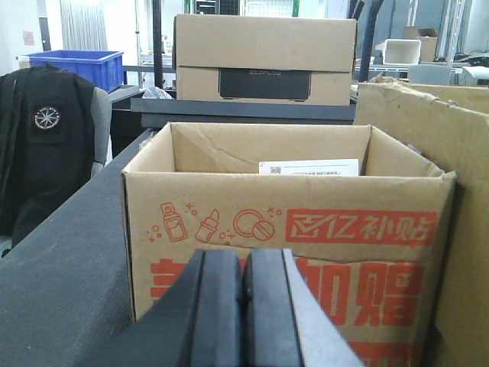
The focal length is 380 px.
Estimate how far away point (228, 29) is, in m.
0.94
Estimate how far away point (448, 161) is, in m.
0.24
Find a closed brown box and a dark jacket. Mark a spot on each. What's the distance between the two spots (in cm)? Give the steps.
Closed brown box: pixel (263, 60), depth ≈ 96.1 cm
Dark jacket: pixel (43, 145), depth ≈ 114.2 cm
Gap across the image ≈ 68.1 cm
Depth gap = 114.2 − 96.1 = 18.1 cm
Straight-line distance = √(gap across the image² + depth gap²) = √(68.1² + 18.1²) = 70.5 cm
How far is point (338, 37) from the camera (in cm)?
94.7
